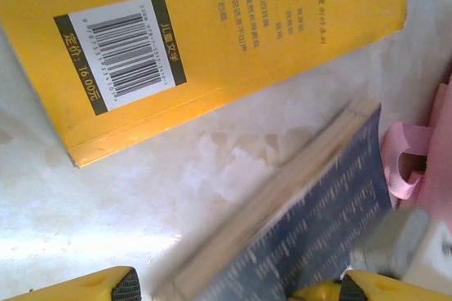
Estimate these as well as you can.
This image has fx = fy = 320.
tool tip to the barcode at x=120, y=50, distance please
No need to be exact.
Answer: 0.09 m
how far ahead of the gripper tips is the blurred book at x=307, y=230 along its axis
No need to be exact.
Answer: 0.11 m
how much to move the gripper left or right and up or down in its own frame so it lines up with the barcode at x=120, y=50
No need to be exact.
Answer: left 0.04 m, then up 0.06 m
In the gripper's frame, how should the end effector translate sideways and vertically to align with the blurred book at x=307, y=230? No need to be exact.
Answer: right 0.05 m, then down 0.06 m
